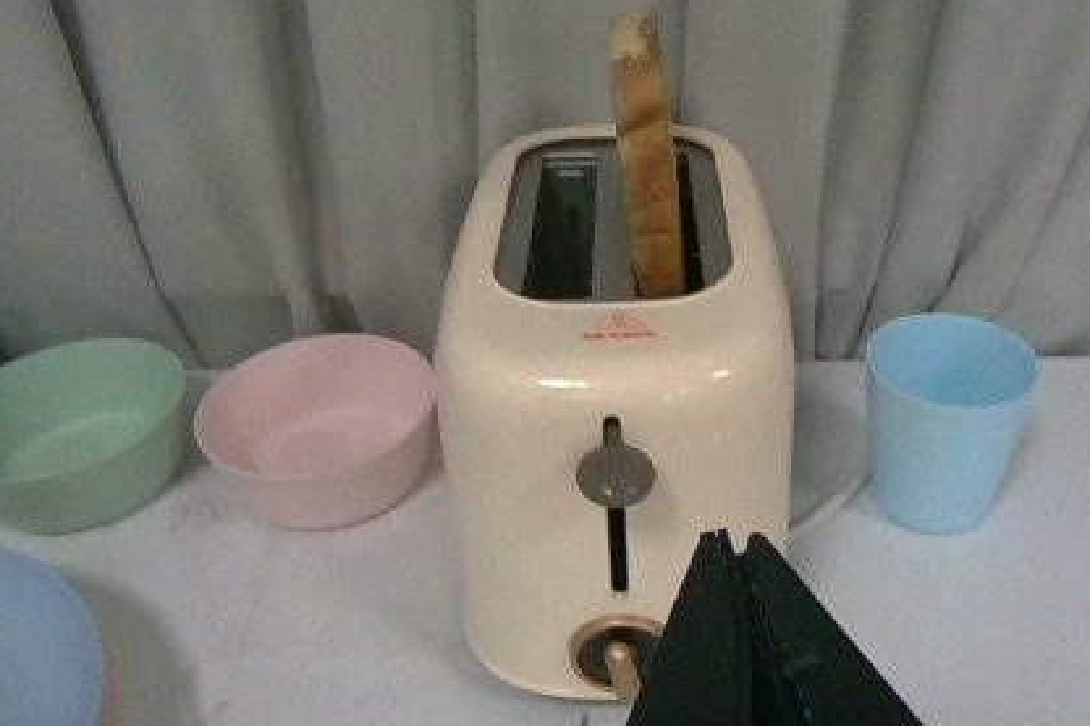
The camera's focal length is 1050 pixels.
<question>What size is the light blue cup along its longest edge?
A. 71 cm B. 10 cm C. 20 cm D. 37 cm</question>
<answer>B.</answer>
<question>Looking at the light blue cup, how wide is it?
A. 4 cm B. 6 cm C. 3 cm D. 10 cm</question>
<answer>B.</answer>
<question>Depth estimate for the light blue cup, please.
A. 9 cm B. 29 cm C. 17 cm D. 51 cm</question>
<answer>D.</answer>
